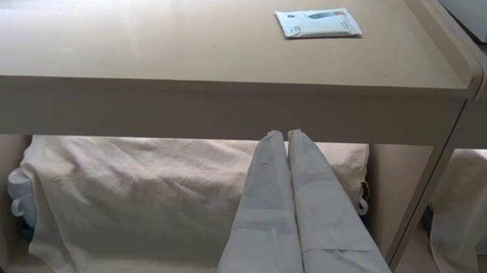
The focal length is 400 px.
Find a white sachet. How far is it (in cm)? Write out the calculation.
Location: (329, 22)
Endpoints: (281, 25), (355, 21)
Size in pixels = √((355 − 281)² + (25 − 21)²) = 74 px
Real size ≈ 12.3 cm
Depth = focal length × real size / size in pixels = 400 × 12.3 / 74 = 66.5 cm
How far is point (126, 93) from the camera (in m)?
0.536
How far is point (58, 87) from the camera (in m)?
0.534
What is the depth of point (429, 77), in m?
0.545
